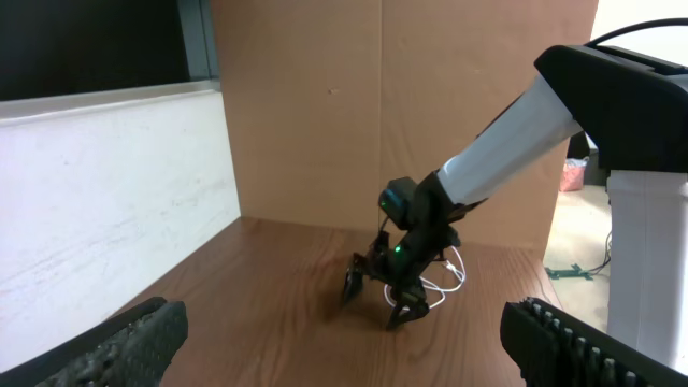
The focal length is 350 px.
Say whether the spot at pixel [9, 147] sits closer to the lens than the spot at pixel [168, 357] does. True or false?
false
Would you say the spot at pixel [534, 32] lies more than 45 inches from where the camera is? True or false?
false
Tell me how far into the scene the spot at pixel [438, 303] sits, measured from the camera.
I'd estimate 26.3 inches.
